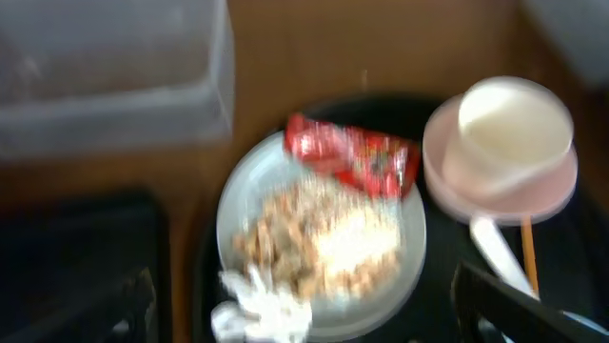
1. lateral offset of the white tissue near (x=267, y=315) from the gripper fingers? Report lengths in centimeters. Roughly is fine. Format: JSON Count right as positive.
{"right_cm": -3}
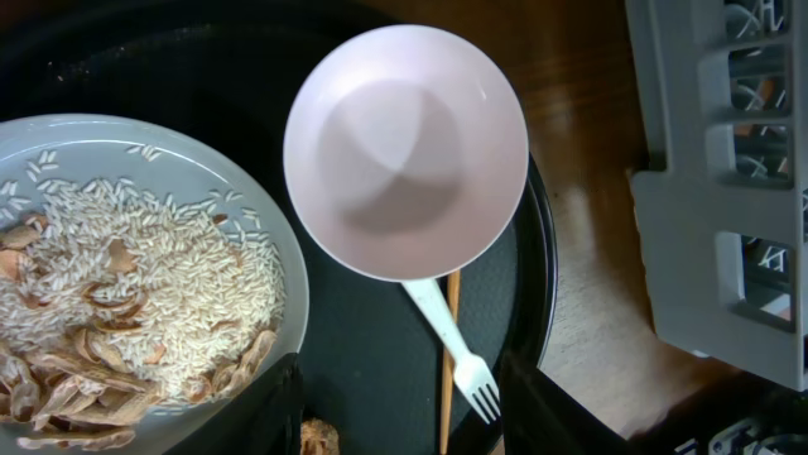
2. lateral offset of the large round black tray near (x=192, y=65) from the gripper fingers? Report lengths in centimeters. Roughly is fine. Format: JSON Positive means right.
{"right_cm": -10}
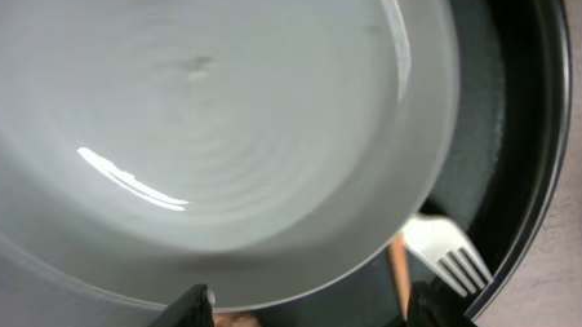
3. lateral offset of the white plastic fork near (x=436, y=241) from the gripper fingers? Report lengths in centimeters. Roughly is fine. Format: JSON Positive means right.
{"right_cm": 6}
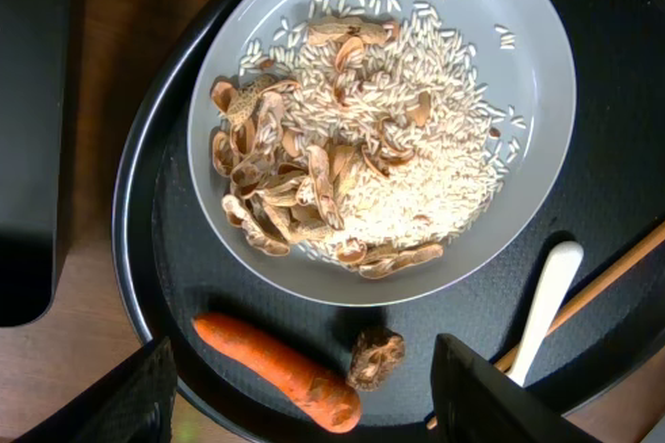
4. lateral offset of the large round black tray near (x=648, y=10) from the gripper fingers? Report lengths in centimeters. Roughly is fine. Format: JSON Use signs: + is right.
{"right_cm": 17}
